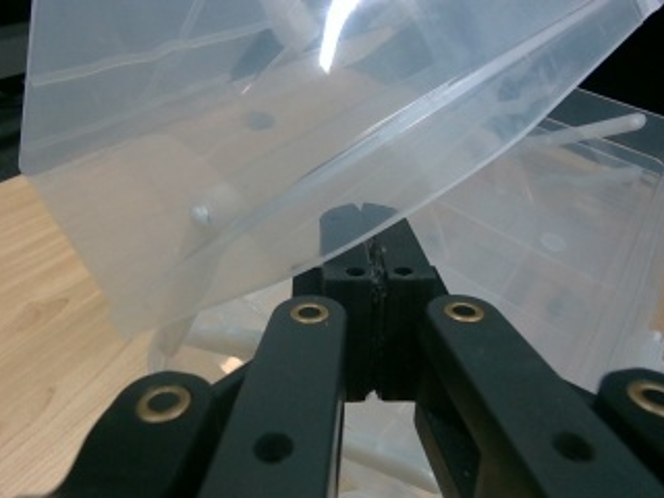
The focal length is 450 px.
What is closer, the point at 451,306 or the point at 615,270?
the point at 451,306

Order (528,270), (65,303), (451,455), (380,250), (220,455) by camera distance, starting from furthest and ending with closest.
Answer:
1. (528,270)
2. (65,303)
3. (380,250)
4. (451,455)
5. (220,455)

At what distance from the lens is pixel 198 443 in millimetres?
54

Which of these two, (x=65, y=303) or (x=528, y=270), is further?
(x=528, y=270)

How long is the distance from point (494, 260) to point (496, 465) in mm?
344

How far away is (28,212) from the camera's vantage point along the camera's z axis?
40.7 centimetres

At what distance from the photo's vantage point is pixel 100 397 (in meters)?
0.29

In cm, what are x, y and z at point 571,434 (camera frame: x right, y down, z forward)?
(2.8, 2.1, 5.2)

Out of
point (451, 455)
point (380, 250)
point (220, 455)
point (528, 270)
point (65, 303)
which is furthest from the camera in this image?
point (528, 270)

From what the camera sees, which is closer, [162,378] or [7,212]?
[162,378]

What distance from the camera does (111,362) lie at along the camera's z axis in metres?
0.30

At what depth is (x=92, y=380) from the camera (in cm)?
29.4

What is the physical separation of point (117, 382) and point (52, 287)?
110 mm

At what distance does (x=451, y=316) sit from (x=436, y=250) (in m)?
0.32

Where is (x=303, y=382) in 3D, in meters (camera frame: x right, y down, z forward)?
(-0.004, 0.018, 0.061)

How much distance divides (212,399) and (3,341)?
33.1 centimetres

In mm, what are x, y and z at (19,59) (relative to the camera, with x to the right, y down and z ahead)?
(-1020, -621, 1445)

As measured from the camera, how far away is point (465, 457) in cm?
6.9

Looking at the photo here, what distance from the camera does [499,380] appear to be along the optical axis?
0.200ft

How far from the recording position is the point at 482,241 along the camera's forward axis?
0.39 m

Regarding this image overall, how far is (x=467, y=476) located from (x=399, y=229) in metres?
0.06

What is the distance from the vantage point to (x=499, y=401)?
0.06 meters

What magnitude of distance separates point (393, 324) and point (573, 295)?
1.078ft
